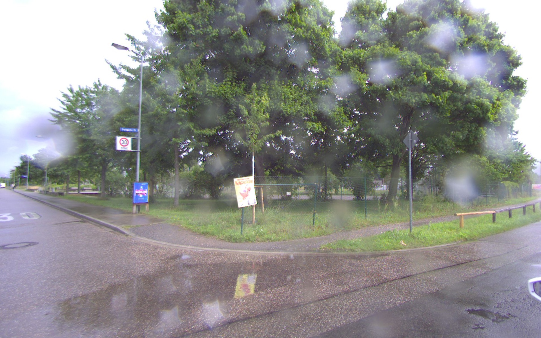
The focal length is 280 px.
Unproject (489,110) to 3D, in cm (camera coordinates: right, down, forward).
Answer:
(1025, -276, 1311)

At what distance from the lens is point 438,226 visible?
9190 mm

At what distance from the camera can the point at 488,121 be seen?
13.3 meters

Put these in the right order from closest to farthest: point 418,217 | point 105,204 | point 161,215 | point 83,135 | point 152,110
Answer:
1. point 161,215
2. point 418,217
3. point 152,110
4. point 105,204
5. point 83,135

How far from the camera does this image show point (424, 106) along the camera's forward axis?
44.6 ft

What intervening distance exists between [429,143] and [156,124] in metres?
13.9

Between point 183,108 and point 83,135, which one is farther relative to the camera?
point 83,135

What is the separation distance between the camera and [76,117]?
977 inches

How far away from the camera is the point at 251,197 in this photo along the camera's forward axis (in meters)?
8.05

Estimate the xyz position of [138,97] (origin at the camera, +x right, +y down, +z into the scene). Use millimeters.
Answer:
(-6742, -3572, 13912)

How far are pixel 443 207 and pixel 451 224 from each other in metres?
7.27

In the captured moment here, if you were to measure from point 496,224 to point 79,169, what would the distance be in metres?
38.9

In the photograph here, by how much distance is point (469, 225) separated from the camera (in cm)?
916

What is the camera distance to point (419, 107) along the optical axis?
1376 cm

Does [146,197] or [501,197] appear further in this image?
[501,197]

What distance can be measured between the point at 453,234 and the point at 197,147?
14.0 meters

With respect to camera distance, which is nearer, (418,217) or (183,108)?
(418,217)

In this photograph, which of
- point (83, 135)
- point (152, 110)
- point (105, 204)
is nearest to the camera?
point (152, 110)

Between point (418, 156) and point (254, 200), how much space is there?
25133 millimetres

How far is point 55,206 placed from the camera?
17.0 meters

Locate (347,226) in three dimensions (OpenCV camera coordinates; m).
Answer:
(2.63, 1.85, 9.68)

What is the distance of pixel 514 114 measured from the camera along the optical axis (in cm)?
1400

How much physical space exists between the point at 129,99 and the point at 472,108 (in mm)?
16565
